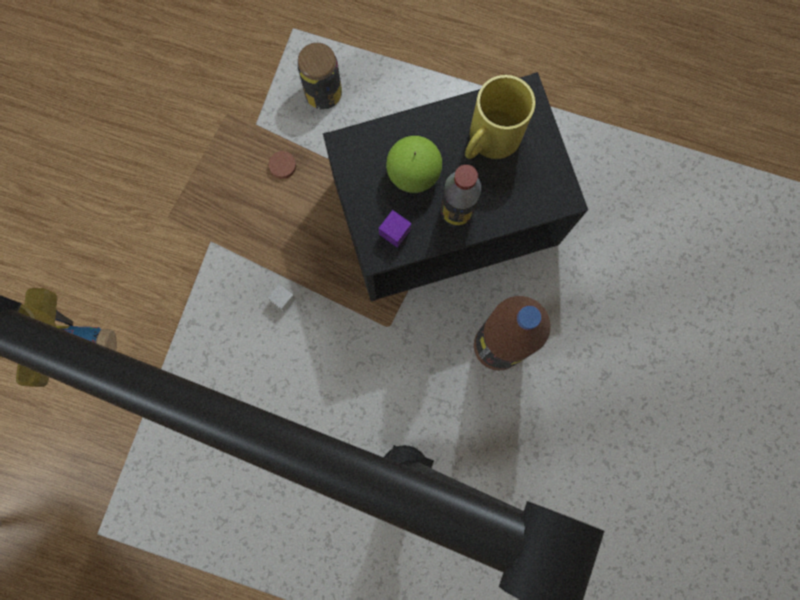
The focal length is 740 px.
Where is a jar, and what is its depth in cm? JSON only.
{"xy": [319, 75], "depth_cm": 125.9}
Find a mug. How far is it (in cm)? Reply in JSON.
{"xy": [503, 110], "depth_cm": 114.9}
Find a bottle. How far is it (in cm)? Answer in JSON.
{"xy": [512, 333], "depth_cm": 103.5}
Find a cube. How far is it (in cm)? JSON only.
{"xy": [281, 297], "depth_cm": 128.5}
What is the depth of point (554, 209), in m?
1.129
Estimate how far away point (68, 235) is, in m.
2.185
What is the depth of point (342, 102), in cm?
138.7
